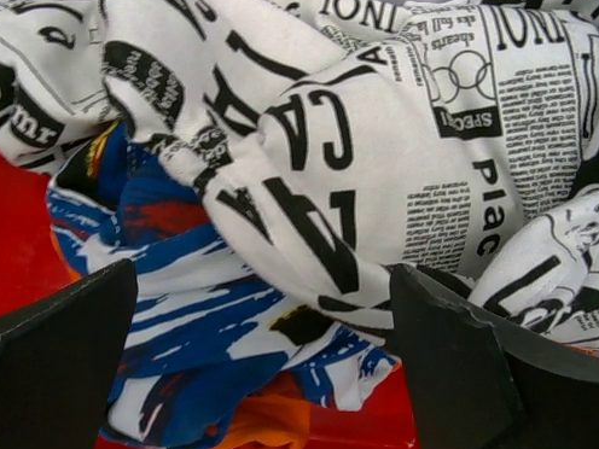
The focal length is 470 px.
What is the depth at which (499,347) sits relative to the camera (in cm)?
8.4

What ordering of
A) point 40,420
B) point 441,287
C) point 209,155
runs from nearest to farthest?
point 40,420 → point 441,287 → point 209,155

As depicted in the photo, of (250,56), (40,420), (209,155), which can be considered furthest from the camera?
(250,56)

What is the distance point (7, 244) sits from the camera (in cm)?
34.8

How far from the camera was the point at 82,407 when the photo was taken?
0.360ft

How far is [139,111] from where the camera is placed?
181 millimetres

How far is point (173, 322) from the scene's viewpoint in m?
0.226

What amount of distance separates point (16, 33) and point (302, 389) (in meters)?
0.249

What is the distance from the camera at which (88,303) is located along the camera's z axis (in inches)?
4.43

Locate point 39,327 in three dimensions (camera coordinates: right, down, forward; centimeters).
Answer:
(-5.1, 2.0, 9.0)

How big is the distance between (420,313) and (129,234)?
5.87 inches

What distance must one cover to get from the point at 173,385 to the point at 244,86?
0.146 m

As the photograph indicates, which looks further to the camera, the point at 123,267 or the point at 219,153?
the point at 219,153

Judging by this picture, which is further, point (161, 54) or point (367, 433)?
point (367, 433)

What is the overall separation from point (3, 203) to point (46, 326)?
1.041ft

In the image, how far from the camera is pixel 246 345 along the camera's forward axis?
0.226 meters

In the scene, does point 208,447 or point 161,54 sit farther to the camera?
point 208,447

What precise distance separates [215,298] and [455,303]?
0.142 m

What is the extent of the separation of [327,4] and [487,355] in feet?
0.749

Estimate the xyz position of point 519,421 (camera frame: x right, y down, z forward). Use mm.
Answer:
(33, 29, 72)

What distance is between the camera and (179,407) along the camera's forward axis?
8.96 inches

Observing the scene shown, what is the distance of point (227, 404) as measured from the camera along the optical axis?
0.230 m

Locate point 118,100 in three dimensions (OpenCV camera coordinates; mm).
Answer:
(-70, -48, 180)
